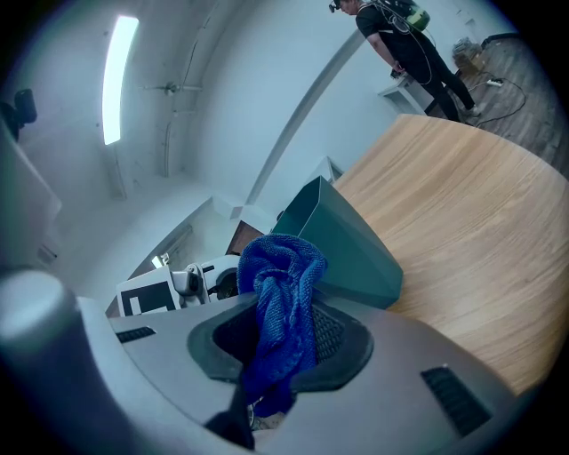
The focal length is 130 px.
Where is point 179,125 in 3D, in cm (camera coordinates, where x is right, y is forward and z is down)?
(-183.3, 172.2, -179.2)

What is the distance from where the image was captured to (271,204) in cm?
278.3

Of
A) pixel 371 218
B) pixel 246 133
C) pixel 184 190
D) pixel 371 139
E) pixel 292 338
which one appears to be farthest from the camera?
pixel 184 190

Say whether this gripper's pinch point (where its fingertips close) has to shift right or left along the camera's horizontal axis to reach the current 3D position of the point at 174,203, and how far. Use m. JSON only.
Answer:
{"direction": "left", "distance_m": 1.948}

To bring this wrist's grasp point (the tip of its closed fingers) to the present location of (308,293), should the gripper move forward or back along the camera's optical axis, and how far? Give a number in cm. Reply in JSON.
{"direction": "back", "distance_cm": 2.8}

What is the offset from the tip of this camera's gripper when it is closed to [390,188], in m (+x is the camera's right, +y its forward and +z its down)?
(0.412, 0.305, -0.190)

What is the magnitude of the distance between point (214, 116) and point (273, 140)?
3.694 feet

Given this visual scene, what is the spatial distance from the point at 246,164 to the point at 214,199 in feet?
3.48

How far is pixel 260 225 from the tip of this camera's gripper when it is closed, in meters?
3.07

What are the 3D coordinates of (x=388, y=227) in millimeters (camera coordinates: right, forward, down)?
(326, 351, 7)

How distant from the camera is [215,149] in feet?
7.04

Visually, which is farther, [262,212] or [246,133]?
[262,212]

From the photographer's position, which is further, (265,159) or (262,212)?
(262,212)

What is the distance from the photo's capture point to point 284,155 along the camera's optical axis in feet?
6.83

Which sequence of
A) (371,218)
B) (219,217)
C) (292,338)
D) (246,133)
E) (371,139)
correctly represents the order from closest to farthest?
(292,338) → (371,218) → (371,139) → (246,133) → (219,217)

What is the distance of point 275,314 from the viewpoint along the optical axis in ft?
0.24

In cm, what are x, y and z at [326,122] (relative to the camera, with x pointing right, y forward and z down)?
(64.1, 159.2, -147.9)

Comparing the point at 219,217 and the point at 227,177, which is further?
the point at 219,217

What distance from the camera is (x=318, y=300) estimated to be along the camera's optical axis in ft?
0.25

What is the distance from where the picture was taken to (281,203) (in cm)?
268.8

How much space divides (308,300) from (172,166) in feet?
11.12

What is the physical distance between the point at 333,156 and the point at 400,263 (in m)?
2.06

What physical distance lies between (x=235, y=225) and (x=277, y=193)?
1.50 metres

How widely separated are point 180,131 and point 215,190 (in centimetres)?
140.8

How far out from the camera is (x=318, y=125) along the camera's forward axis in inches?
65.05

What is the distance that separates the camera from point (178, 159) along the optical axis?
227.5cm

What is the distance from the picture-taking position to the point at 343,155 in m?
1.82
